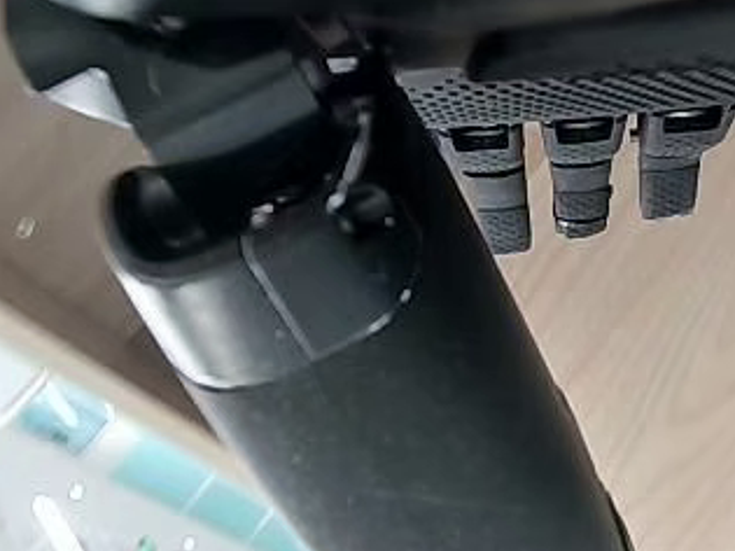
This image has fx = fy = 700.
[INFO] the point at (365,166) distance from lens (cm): 6
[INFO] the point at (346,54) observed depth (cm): 6
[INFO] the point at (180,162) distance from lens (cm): 6
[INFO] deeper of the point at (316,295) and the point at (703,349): point at (703,349)
